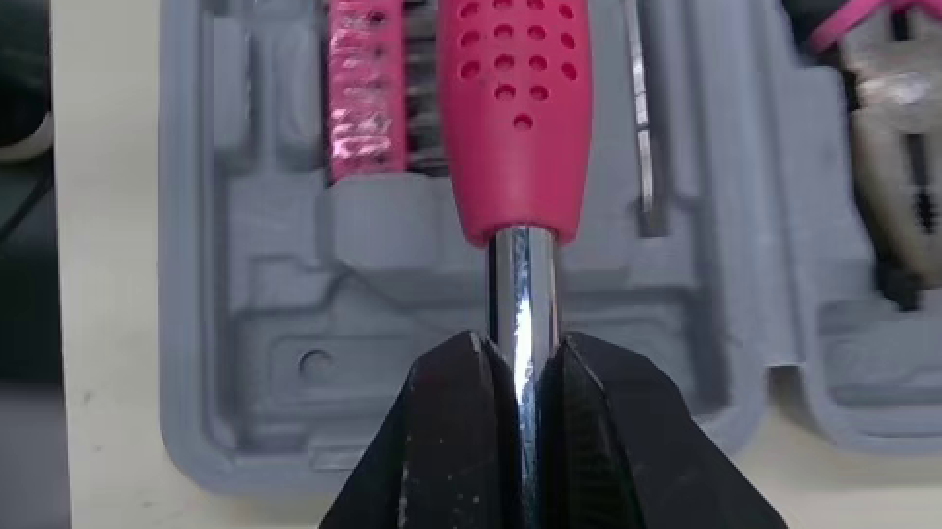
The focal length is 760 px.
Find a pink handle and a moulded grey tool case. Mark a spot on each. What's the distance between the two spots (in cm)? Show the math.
Pink handle: at (512, 35), depth ~ 10.3 cm
Moulded grey tool case: at (304, 288), depth ~ 16.1 cm
Difference across the image ~ 5.3 cm
Depth difference = 16.1 - 10.3 = 5.8 cm
Distance = sqrt(difference across the image**2 + depth difference**2) = sqrt(5.3**2 + 5.8**2) = 7.9 cm
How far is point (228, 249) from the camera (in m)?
0.160
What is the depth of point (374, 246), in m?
0.156
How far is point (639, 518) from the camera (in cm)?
6.2
